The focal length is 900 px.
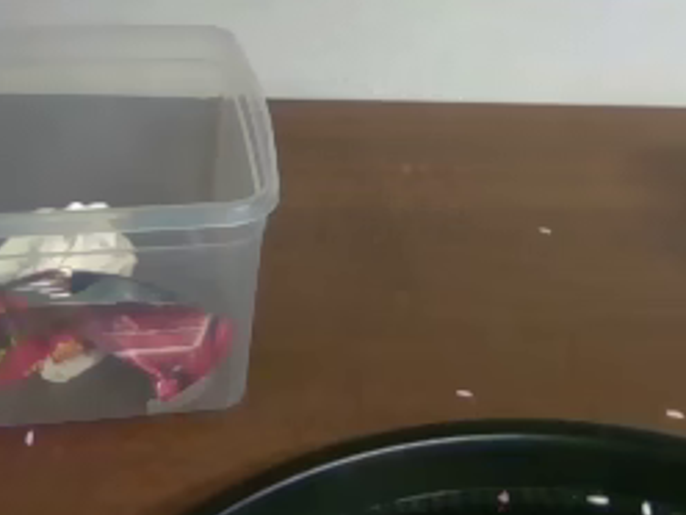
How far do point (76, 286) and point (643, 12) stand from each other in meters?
0.462

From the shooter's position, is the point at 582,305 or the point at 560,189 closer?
the point at 582,305

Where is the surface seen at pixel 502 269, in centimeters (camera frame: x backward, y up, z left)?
(-45.4, -0.6, -7.8)

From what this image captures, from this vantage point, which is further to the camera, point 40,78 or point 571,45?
point 571,45

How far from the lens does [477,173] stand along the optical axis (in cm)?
54.0

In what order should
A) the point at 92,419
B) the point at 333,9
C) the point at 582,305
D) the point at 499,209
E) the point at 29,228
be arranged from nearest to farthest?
the point at 29,228 → the point at 92,419 → the point at 582,305 → the point at 499,209 → the point at 333,9

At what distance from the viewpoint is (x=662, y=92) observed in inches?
25.30

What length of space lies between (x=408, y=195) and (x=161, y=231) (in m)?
0.245

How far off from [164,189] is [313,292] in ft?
0.346

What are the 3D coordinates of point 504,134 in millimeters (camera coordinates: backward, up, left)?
(-588, 81, -104)

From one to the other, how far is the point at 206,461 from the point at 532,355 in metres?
0.152

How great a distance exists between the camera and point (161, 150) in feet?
1.506

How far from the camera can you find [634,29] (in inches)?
24.17

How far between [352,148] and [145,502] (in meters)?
0.299

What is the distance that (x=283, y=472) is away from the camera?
0.303 m

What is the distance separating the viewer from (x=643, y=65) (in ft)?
2.063

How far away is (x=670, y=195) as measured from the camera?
532 millimetres

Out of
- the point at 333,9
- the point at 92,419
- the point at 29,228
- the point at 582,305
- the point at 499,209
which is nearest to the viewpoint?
the point at 29,228

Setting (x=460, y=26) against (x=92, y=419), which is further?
(x=460, y=26)

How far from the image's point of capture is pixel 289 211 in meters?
0.488

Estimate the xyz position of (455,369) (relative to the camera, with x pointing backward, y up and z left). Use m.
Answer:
(-0.387, -0.047, -0.047)

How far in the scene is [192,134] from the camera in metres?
0.456

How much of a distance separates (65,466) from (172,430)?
42 mm
